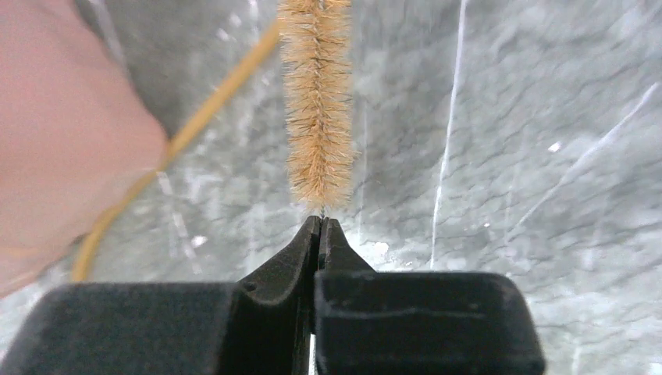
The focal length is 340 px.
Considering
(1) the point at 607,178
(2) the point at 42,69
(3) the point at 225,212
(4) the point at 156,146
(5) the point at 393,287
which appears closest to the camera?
(5) the point at 393,287

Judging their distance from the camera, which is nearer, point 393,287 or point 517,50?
point 393,287

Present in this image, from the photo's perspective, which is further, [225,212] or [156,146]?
[225,212]

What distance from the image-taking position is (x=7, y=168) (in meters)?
0.102

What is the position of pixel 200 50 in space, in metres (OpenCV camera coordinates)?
(-0.078, -0.077, 0.191)

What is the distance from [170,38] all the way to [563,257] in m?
0.241

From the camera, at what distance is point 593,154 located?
0.156 metres

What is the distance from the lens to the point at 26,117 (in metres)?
0.115

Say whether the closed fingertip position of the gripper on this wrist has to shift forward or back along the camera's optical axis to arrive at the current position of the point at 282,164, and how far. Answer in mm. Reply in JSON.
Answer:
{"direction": "forward", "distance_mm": 41}

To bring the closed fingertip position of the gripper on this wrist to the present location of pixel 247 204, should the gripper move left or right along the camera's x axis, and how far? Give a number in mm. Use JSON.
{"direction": "left", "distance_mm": 47}

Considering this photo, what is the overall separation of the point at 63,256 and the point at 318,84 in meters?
0.230

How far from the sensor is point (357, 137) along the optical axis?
17.8 cm

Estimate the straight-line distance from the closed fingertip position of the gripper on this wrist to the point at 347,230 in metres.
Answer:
0.041

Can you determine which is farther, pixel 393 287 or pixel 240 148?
pixel 240 148

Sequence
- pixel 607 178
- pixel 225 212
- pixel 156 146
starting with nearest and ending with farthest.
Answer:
pixel 607 178 → pixel 156 146 → pixel 225 212

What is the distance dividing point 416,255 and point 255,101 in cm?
12.1

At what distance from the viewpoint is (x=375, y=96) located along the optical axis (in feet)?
0.570

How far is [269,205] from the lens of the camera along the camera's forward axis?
19.6cm

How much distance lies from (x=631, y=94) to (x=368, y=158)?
122mm

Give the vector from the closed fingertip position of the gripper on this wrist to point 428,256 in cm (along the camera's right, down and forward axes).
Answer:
(5.5, 1.9, 3.1)

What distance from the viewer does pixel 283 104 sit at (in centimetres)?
18.5

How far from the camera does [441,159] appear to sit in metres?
0.171

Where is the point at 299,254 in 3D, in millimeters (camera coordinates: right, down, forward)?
(-11, 20, 100)

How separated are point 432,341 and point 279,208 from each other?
170mm

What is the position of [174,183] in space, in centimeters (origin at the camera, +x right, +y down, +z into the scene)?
(-10.0, -0.2, 20.8)

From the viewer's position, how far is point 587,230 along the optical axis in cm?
16.1

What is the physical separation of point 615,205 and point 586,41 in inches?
3.01
